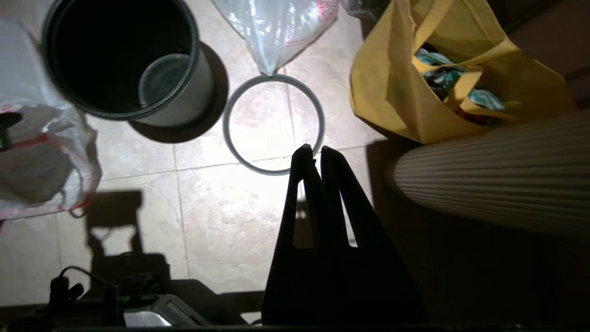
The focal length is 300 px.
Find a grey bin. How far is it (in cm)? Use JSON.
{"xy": [91, 46], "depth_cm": 61.8}
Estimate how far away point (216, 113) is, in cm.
74.0
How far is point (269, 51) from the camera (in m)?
0.712
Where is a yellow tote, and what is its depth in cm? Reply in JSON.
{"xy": [391, 78], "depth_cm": 58.7}
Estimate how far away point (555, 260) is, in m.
0.734
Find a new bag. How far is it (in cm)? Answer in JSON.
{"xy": [276, 32], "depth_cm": 70.2}
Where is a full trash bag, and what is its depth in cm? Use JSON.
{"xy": [42, 162], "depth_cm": 70.6}
